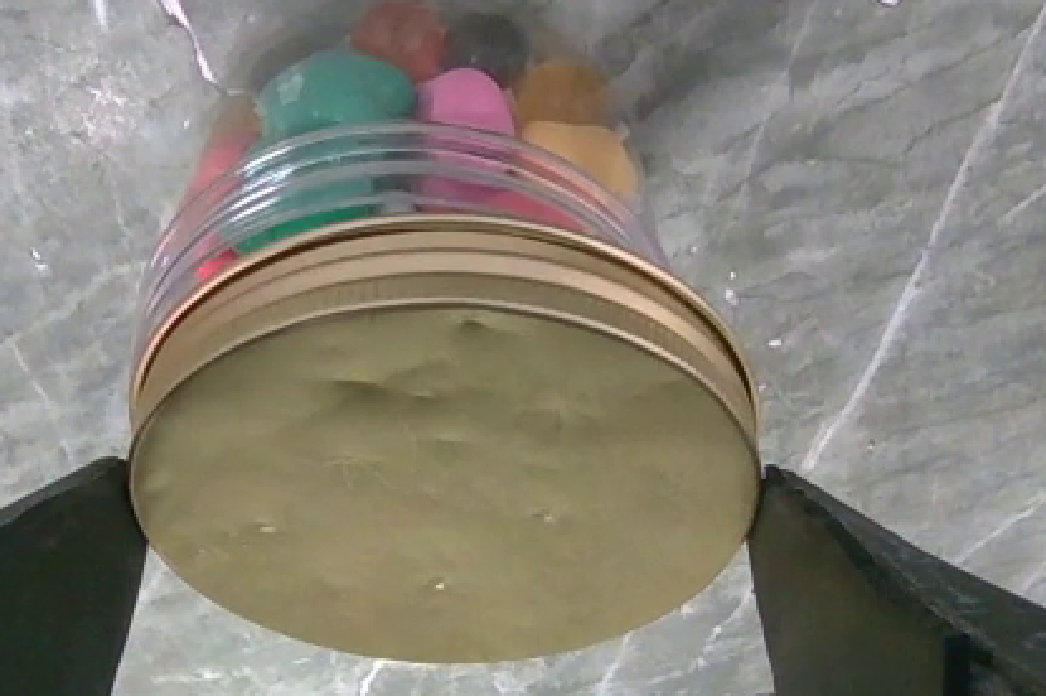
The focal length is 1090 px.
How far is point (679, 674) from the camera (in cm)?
32.5
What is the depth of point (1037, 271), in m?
0.22
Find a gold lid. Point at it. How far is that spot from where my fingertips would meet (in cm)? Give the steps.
Where the fingertips would meet: pixel (444, 482), depth ≈ 14.9 cm
Gold lid: pixel (442, 462), depth ≈ 13.5 cm
Ahead = object depth - fingertip depth = 13.5 - 14.9 = -1.4 cm
Right of the fingertips ≈ 0.0 cm
Down from the fingertips ≈ -0.4 cm
Total distance = √(ahead² + right² + down²) = √((-1.4)² + 0.0² + (-0.4)²) = 1.5 cm
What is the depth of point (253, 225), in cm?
13.7
